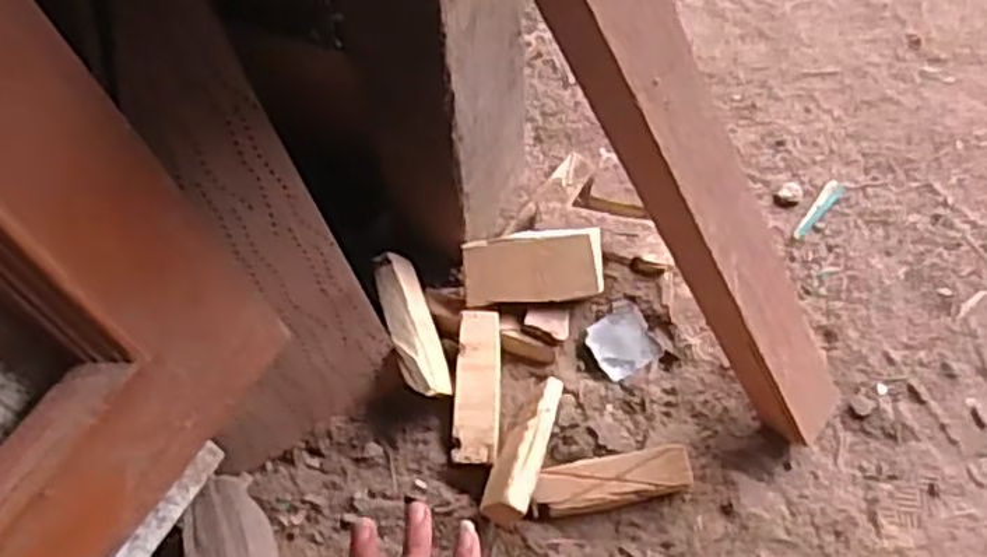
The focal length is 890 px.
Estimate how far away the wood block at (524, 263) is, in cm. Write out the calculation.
Opposite edges: (463, 272), (602, 263)
True span ≈ 12.0 cm
Apparent span = √((602 - 463)² + (272 - 263)²) = 139 px
Distance = focal length · true span / apparent span = 890 · 12.0 / 139 = 76.8 cm
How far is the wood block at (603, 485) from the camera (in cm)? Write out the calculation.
Opposite edges: (533, 496), (692, 467)
True span ≈ 13.0 cm
Apparent span = √((692 - 533)² + (496 - 467)²) = 162 px
Distance = focal length · true span / apparent span = 890 · 13.0 / 162 = 71.4 cm
